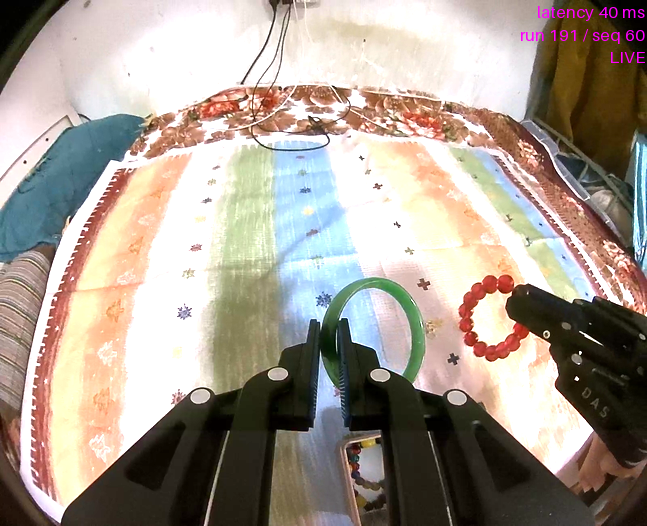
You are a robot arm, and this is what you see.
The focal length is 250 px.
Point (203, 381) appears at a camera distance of 233 mm.
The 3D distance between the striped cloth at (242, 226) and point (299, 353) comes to 332 mm.
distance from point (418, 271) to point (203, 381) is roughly 320 mm
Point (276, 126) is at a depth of 625 mm.
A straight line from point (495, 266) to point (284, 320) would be 364 mm long.
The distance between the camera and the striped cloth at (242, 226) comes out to 384 mm.
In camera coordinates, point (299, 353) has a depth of 93 mm.
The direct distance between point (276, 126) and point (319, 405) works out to 691 mm.
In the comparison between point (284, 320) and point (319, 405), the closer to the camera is point (319, 405).
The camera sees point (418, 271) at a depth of 348 mm.
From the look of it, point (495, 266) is 368 mm from the camera.
